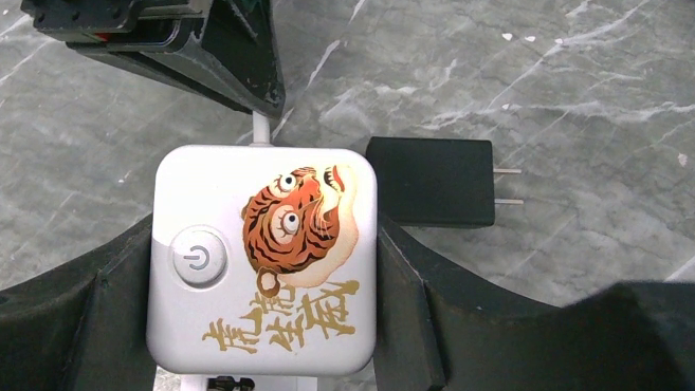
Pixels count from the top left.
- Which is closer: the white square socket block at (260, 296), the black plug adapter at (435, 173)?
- the white square socket block
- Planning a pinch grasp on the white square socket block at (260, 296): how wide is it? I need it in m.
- 0.054m
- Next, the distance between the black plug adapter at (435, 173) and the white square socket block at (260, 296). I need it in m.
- 0.100m
